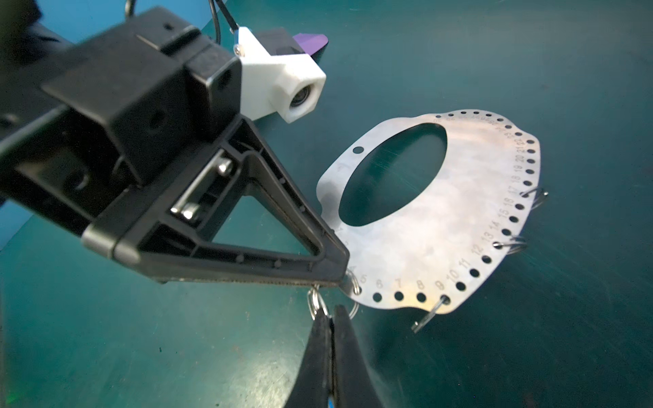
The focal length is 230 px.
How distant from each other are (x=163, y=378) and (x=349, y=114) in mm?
267

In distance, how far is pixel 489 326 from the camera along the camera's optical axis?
12.7cm

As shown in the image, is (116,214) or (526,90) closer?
(116,214)

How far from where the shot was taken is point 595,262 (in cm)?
12.4

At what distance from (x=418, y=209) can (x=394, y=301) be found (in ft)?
0.194

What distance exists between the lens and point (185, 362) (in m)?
0.180

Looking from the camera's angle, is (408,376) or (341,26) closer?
(408,376)

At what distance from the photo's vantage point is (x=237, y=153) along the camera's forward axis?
106 millimetres

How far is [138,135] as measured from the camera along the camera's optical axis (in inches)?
2.92

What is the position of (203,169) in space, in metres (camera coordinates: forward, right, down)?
(0.097, -0.053, -0.007)

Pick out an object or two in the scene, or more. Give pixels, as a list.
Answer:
- keyring (427, 318)

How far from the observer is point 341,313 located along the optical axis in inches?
3.36

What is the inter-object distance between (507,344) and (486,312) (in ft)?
0.051

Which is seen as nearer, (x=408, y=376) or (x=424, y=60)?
(x=408, y=376)

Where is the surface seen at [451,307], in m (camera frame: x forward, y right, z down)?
(0.126, 0.068, 0.063)

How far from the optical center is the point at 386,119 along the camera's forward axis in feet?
0.716

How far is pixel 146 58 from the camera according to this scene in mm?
76

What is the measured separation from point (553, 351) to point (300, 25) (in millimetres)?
433
